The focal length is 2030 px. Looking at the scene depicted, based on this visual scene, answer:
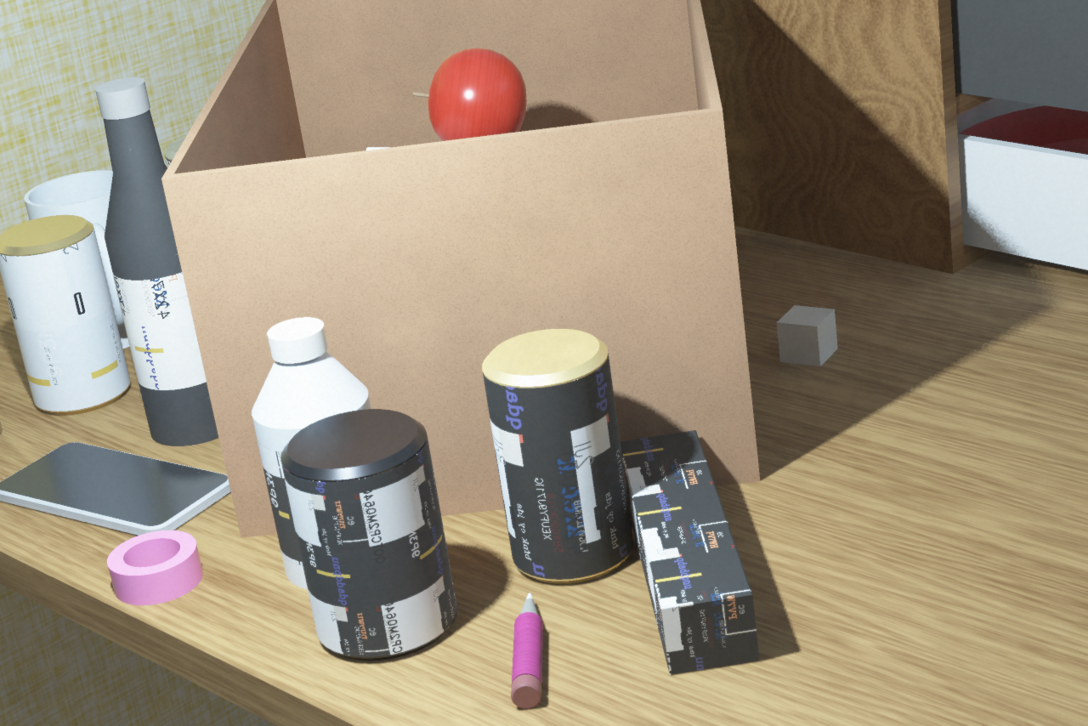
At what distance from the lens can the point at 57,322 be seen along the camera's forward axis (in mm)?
1338

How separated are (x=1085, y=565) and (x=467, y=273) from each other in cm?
35.8

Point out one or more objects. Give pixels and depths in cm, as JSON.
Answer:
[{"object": "box", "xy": [688, 555], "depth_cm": 100.9}, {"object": "bottle", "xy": [151, 273], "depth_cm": 125.1}]

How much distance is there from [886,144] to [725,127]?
150 millimetres

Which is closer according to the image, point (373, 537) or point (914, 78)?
point (373, 537)

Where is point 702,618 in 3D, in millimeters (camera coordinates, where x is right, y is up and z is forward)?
(76, -122, 972)

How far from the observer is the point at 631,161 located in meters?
1.08

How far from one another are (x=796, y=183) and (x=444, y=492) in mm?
437

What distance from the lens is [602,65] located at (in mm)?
1461

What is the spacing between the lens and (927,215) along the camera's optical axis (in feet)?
4.54

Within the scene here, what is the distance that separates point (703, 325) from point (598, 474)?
115mm

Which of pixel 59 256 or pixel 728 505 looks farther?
pixel 59 256

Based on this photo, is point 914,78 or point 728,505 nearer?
point 728,505

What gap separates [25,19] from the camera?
5.480 ft

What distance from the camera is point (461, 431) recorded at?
3.750 ft

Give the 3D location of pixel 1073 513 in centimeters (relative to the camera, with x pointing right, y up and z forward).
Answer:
(27.9, -8.0, 107.3)

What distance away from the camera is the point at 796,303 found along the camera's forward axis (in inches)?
54.26

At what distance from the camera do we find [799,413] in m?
1.22
